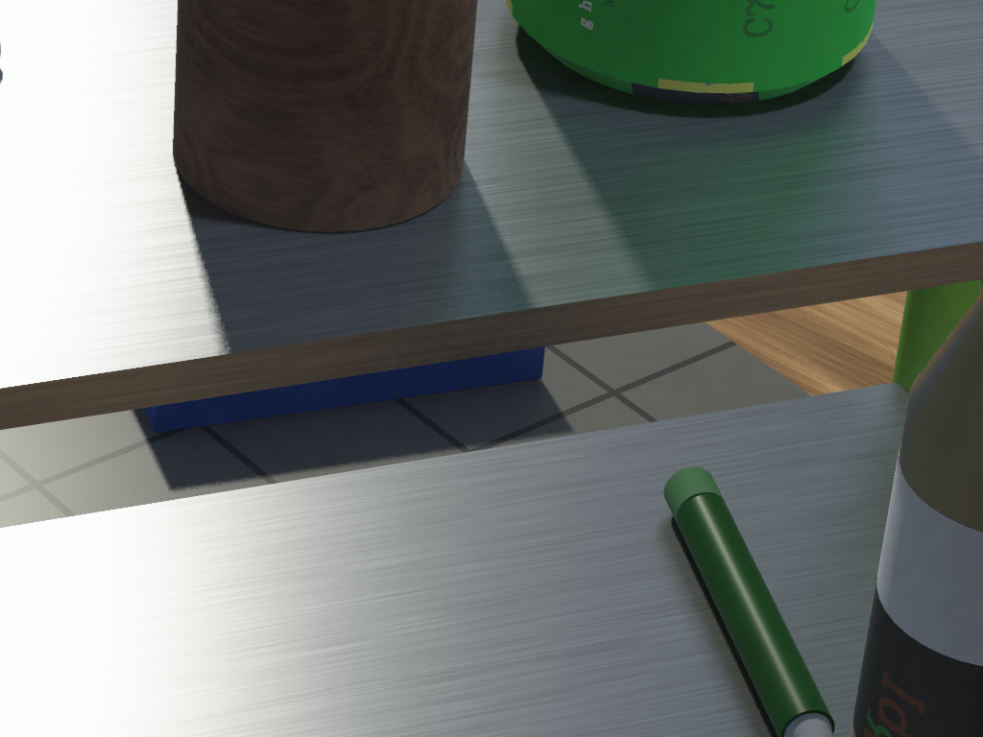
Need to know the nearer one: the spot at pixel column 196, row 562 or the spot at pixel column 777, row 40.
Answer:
the spot at pixel column 777, row 40
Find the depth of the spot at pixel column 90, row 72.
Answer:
27.5 in
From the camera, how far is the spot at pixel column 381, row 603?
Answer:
34.3 in
